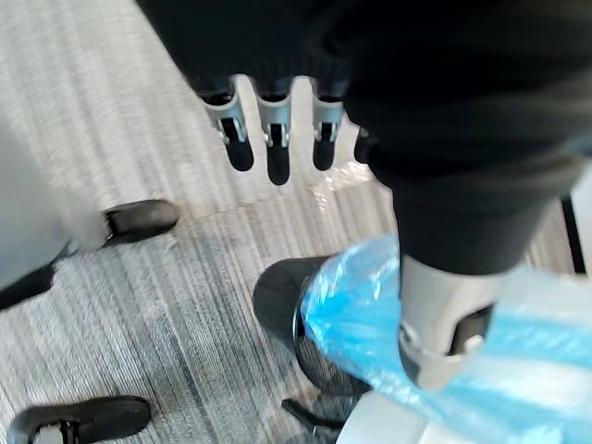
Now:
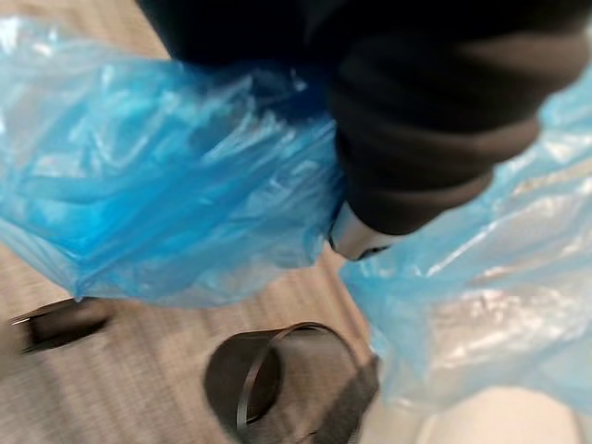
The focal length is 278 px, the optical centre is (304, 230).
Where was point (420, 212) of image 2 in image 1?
on the gripper
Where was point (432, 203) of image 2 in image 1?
on the gripper
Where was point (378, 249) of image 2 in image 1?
on the gripper
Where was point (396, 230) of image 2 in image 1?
on the gripper
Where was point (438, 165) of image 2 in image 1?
on the gripper
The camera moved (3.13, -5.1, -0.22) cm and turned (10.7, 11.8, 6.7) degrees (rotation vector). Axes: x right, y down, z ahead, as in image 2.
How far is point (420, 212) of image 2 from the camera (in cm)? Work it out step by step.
Match in image 1: it moves with the camera, so can't triangulate
Depth ≈ 6.0 cm
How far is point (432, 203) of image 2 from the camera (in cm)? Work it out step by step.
Match in image 1: it moves with the camera, so can't triangulate
Depth ≈ 5.8 cm
